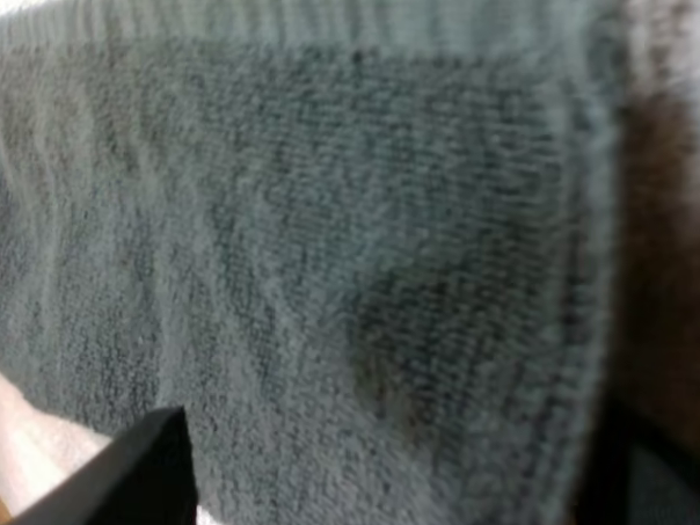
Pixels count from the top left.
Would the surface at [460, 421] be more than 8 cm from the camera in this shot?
Yes.

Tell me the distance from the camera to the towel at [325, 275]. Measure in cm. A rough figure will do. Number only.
14

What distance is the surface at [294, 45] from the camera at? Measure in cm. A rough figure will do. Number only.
14

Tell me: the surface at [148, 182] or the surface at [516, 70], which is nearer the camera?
surface at [516, 70]

